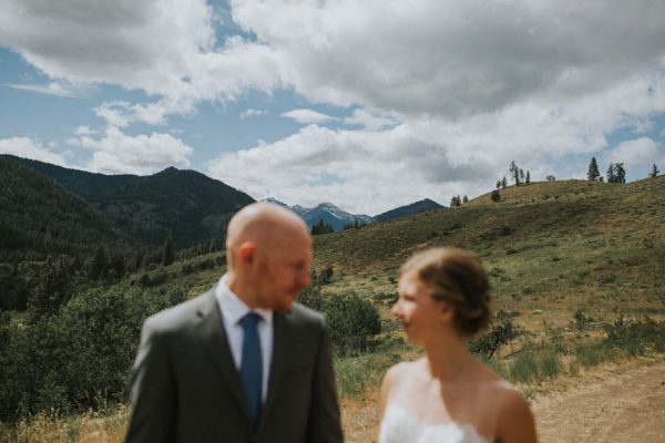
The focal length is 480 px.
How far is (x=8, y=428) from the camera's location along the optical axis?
25.5 feet

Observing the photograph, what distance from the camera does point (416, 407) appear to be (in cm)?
257

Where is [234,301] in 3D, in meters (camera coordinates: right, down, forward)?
(-0.42, 0.34, 2.03)

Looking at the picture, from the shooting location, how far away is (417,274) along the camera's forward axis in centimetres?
241

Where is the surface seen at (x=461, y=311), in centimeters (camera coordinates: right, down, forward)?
(64, 45, 235)

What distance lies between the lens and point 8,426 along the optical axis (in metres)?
8.35

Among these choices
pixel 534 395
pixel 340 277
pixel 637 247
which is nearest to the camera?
pixel 534 395

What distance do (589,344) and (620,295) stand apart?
18007 mm

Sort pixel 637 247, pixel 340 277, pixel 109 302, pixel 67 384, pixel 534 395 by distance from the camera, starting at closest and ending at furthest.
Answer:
pixel 534 395
pixel 67 384
pixel 109 302
pixel 637 247
pixel 340 277

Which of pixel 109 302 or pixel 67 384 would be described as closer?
pixel 67 384

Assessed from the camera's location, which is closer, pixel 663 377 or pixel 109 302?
pixel 663 377

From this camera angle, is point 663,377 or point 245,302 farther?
point 663,377

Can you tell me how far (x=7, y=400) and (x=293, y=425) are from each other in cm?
3296

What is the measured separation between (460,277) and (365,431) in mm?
6649

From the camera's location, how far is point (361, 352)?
26.0m

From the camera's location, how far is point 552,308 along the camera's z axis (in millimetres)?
29812

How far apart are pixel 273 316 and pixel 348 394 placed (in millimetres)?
8305

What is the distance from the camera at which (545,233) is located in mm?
62656

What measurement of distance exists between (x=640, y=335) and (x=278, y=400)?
16.6 metres

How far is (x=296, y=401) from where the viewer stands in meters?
2.07

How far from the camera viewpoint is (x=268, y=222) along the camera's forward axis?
1.96 m

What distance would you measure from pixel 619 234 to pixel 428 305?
59394 millimetres

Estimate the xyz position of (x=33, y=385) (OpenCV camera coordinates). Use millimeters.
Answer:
(-17598, 9697, 28031)
